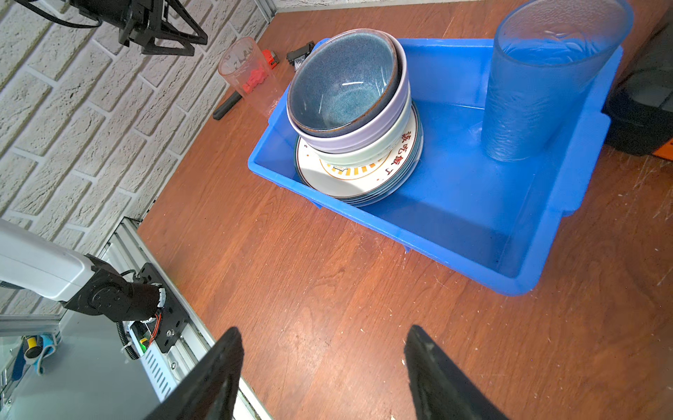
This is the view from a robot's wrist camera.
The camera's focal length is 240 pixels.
**What's the additional depth of the point at (232, 249) compared with the bluish tumbler located at (539, 90)? Answer in a sentence.**
The depth of the point at (232, 249) exceeds that of the bluish tumbler located at (539, 90) by 0.26 meters.

**which one is more distant the point at (593, 21) or the orange sunburst plate located at (364, 175)
Answer in a sentence.**
Of the point at (593, 21) and the orange sunburst plate located at (364, 175), the one with the larger depth is the orange sunburst plate located at (364, 175).

**Estimate the distance from the camera to the point at (169, 239). Answer in a sentence.**
The camera is separated from the point at (169, 239) by 0.56 meters.

**The orange sunburst plate located at (364, 175) and the bluish tumbler located at (539, 90): distance? Answer in a sentence.**
The estimated distance from the bluish tumbler located at (539, 90) to the orange sunburst plate located at (364, 175) is 0.20 meters.

**how far away is the point at (401, 369) from the camera in this shot
Answer in a sentence.**
The camera's distance to the point at (401, 369) comes out to 0.28 meters.

**So how far away from us is the point at (131, 88) in this picture? Answer in a sentence.**
The z-distance from the camera to the point at (131, 88) is 0.58 meters.

